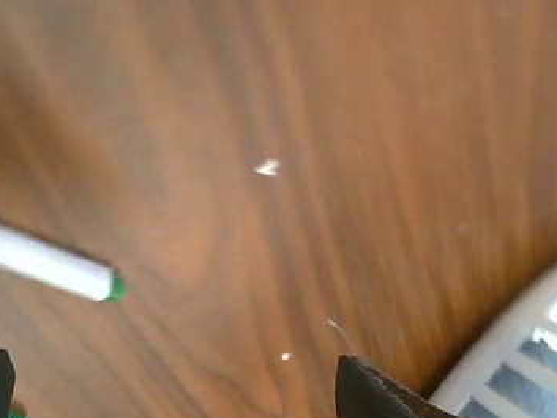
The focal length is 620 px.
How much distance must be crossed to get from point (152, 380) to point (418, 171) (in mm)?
147

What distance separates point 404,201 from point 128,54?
0.14 metres

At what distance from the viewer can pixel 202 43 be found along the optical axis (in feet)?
0.72

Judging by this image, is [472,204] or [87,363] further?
[472,204]

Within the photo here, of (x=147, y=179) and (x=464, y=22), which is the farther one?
(x=464, y=22)

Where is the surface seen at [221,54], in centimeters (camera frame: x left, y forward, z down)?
(2.1, 22.5, -5.5)

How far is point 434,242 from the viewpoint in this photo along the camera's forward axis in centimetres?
29.7

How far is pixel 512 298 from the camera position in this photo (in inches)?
13.09

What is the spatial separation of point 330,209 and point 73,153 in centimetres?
11.0

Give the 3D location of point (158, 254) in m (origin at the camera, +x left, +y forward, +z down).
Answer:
(0.046, 0.233, 0.018)

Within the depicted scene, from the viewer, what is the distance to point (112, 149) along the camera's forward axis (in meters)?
0.21

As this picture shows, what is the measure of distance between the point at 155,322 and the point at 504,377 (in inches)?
6.41

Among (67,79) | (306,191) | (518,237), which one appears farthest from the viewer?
(518,237)

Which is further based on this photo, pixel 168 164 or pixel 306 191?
pixel 306 191

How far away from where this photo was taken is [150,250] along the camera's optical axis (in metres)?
0.23

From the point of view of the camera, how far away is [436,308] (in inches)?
12.20

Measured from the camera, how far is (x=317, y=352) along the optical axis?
0.28m

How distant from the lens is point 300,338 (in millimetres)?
276

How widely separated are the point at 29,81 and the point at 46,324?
8.8cm

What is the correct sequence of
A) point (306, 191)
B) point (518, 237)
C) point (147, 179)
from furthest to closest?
point (518, 237), point (306, 191), point (147, 179)

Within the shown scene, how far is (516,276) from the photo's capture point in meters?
0.33

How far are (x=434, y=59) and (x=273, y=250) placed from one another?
4.04 inches

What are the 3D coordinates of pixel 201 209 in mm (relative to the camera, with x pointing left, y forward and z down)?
(30, 237, 0)
